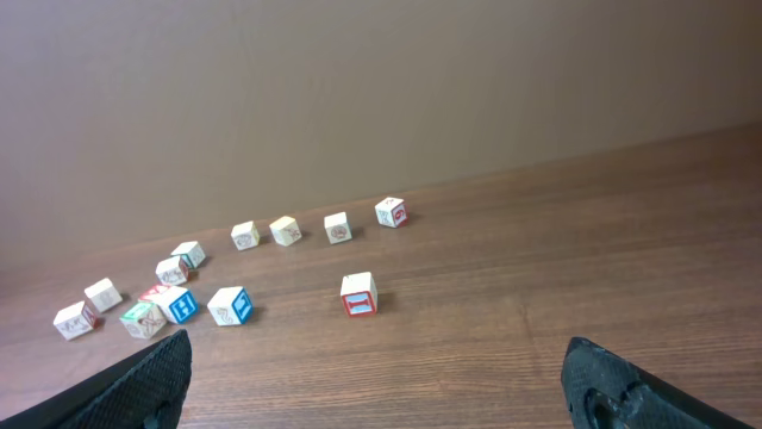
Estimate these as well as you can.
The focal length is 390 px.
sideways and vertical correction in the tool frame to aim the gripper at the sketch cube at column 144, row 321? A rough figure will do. 26 centimetres left; 22 centimetres down.
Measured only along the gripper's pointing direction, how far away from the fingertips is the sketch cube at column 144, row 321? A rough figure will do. Roughly 27 centimetres.
